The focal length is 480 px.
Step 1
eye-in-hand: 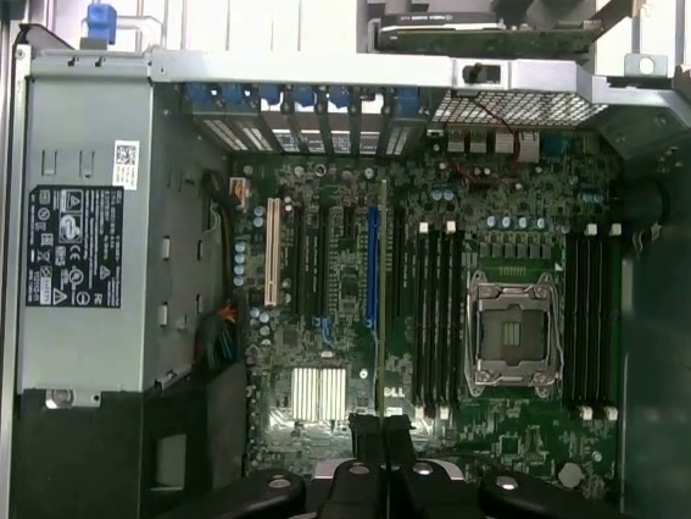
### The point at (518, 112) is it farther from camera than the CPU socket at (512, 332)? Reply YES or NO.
NO

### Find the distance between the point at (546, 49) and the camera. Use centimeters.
35.2

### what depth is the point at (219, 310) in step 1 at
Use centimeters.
35.5

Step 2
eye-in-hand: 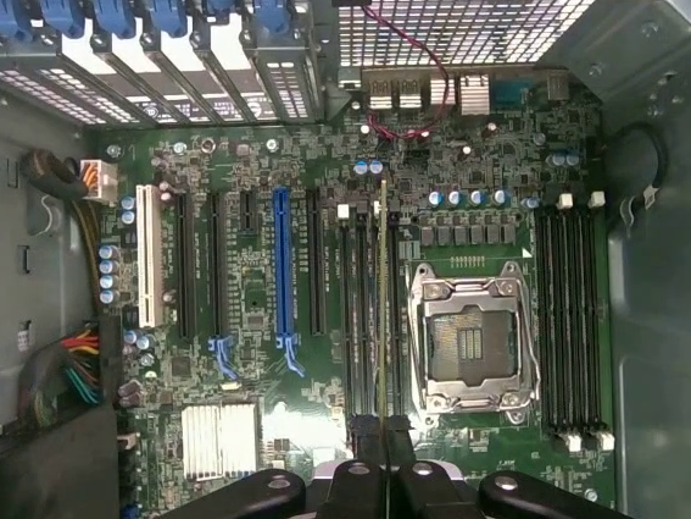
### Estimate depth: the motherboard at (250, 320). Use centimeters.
30.2

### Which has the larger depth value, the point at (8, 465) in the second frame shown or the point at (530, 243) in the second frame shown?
point at (530, 243) in the second frame shown

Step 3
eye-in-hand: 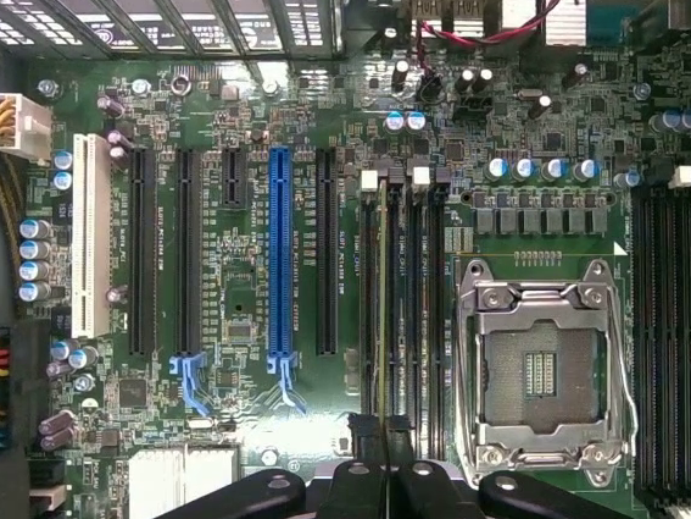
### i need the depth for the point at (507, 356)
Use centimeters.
21.3

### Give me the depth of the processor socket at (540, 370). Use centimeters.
21.4

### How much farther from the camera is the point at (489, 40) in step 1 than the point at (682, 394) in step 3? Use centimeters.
12.8

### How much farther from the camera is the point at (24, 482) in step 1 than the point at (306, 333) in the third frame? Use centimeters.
3.6

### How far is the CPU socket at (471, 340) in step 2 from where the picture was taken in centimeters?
29.9

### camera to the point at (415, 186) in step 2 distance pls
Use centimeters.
30.2

